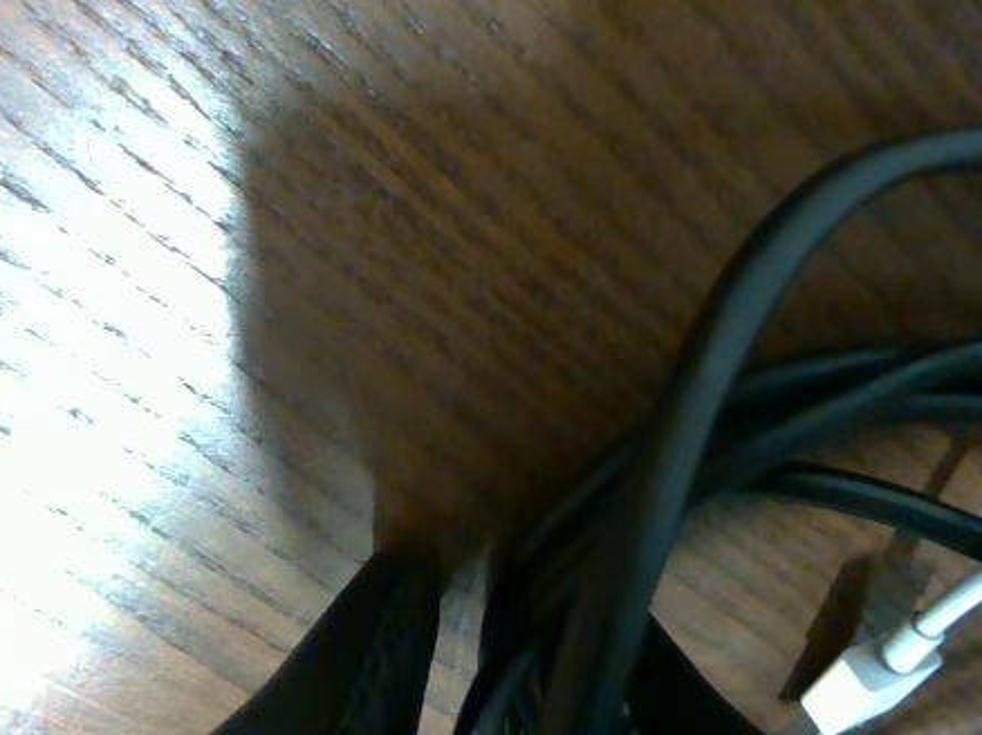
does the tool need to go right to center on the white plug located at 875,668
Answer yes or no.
Yes
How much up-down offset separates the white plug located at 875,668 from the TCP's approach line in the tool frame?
Down 1.2cm
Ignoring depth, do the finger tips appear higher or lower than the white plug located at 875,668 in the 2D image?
Higher
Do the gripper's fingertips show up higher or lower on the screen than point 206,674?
Higher
